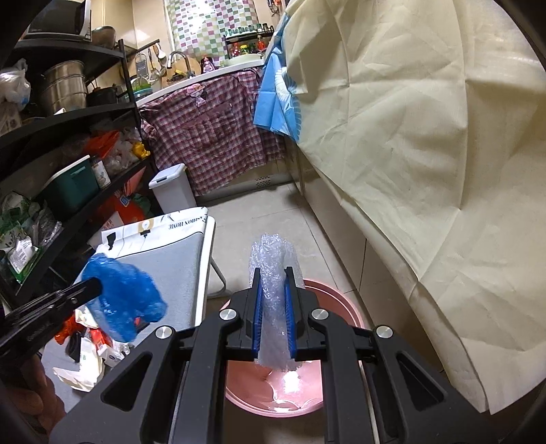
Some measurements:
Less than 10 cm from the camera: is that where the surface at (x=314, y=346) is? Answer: yes
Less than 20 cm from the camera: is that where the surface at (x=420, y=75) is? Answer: yes
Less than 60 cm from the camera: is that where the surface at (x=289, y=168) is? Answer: no
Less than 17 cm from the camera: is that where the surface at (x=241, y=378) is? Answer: no
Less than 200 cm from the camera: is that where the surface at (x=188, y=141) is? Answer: yes
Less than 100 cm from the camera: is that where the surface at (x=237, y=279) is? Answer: yes
